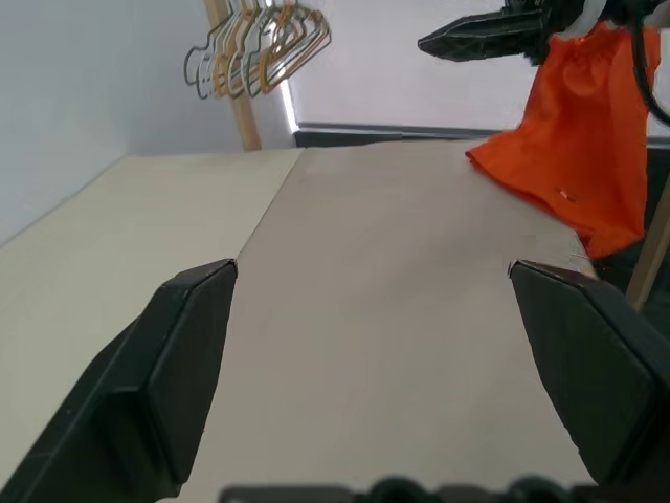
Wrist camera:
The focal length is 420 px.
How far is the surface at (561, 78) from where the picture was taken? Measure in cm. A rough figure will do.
55 centimeters.

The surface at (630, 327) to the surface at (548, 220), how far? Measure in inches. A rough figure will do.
18 inches.

